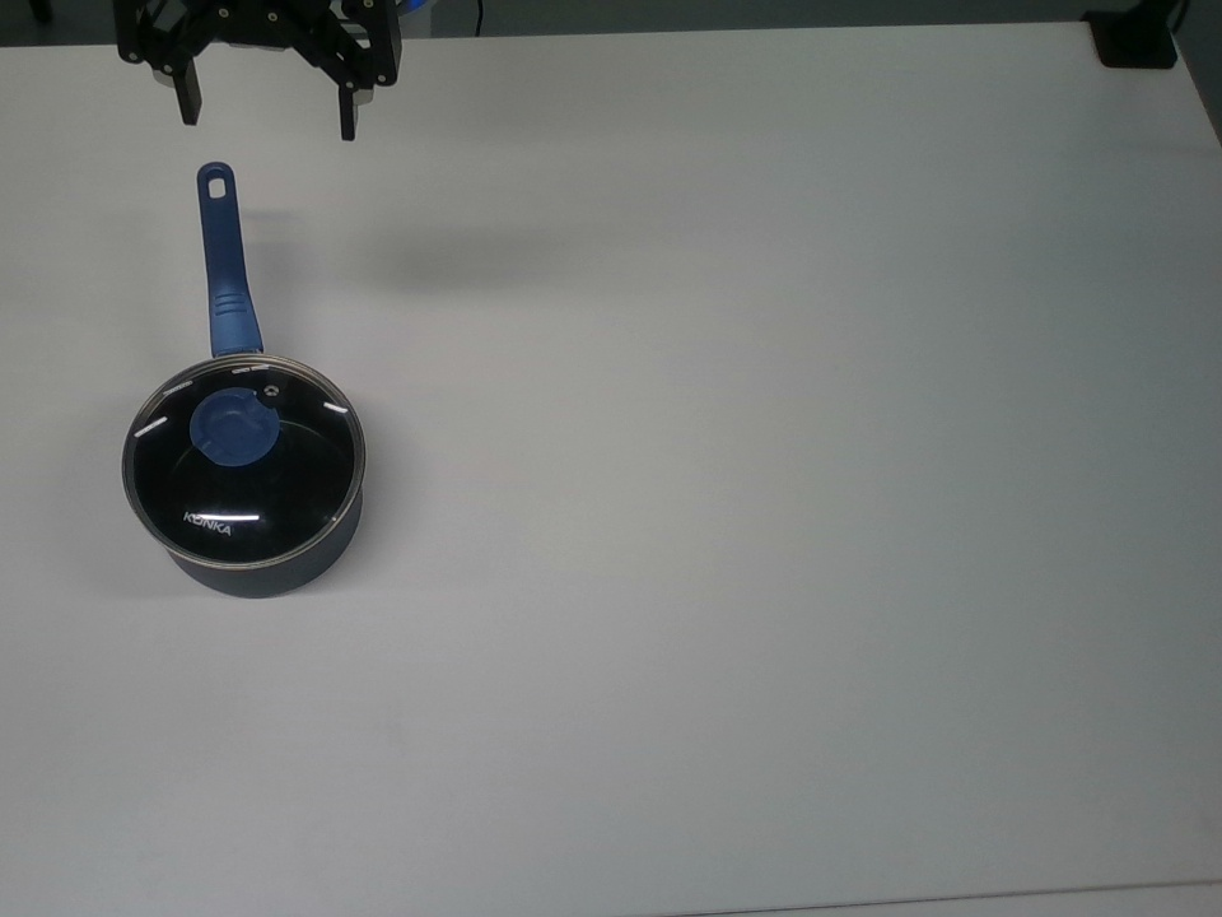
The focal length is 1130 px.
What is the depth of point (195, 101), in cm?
65.7
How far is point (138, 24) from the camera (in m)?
0.598
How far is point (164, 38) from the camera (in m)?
0.621
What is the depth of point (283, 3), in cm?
57.8
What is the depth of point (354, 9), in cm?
58.2
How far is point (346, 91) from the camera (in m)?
0.622
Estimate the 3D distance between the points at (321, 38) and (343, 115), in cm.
4.6
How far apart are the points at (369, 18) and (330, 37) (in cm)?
3.4
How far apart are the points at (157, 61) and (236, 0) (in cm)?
7.0
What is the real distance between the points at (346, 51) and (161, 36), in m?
0.102
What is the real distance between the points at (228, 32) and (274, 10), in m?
0.037
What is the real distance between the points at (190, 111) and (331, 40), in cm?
10.0
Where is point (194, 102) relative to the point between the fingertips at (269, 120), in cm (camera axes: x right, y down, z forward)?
-4.3, -0.8, -0.6
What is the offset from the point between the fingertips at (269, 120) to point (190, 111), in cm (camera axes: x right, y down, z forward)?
-4.3, -0.2, -1.2
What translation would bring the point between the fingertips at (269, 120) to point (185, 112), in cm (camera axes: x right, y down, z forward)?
-4.6, 0.0, -1.3
